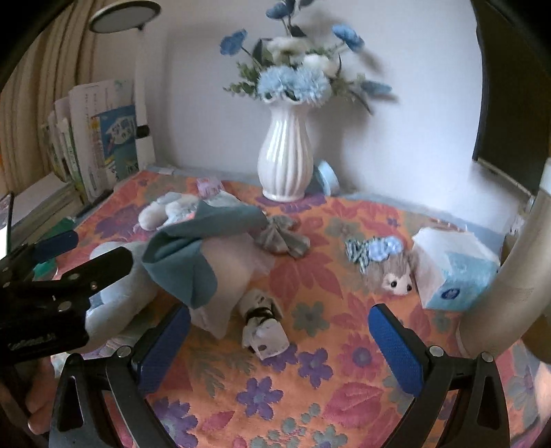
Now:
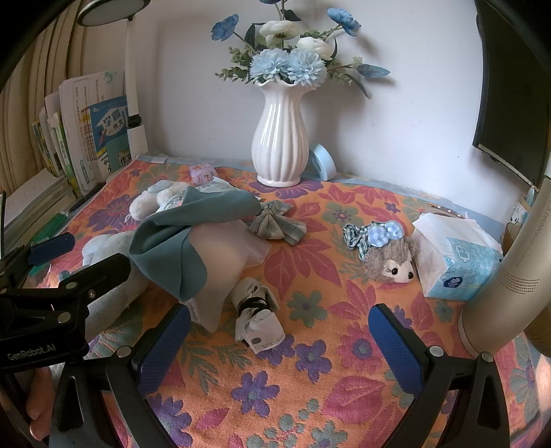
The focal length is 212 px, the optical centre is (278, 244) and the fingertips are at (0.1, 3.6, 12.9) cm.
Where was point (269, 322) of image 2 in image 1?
[275, 331]
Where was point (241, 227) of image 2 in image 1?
[248, 240]
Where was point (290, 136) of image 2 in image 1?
[296, 152]
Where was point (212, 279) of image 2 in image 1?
[222, 289]
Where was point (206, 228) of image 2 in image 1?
[217, 240]
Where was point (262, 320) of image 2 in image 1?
[268, 328]
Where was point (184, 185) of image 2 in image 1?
[192, 198]
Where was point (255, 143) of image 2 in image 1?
[261, 157]
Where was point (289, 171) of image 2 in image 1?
[294, 186]
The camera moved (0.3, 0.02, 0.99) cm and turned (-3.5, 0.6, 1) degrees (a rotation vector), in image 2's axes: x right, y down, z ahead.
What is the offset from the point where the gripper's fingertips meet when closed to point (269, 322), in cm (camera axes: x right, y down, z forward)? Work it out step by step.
In image 1: (275, 331)
Lens distortion: small
Corrected for the turn = (275, 331) rotated by (3.5, -0.6, -1) degrees = (274, 316)
Shift in y = 316 − 322 = -6 px, too small to triangulate
Estimated depth ≈ 13.1 cm
Right of the camera ≈ -0.5 cm
Down from the camera ≈ 5.1 cm
Offset = (right, down, depth) − fingertips = (-0.5, 5.1, 13.1) − (0.1, 3.6, 12.9) = (-0.6, 1.5, 0.2) cm
Would the fingertips close on that exact spot? maybe
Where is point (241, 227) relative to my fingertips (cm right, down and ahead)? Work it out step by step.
In image 1: (248, 240)
Lens distortion: small
Corrected for the turn = (248, 240) rotated by (3.5, -0.6, -1) degrees = (245, 228)
Shift in x = 245 − 241 = 4 px, too small to triangulate
Estimated depth ≈ 20.0 cm
Right of the camera = (x − centre x) × depth / focal length = (241 − 278) × 20.0 / 212 = -3.5 cm
Down from the camera = (y − centre y) × depth / focal length = (227 − 244) × 20.0 / 212 = -1.6 cm
Offset = (right, down, depth) − fingertips = (-3.5, -1.6, 20.0) − (0.1, 3.6, 12.9) = (-3.6, -5.2, 7.1) cm
Would the fingertips close on that exact spot? no
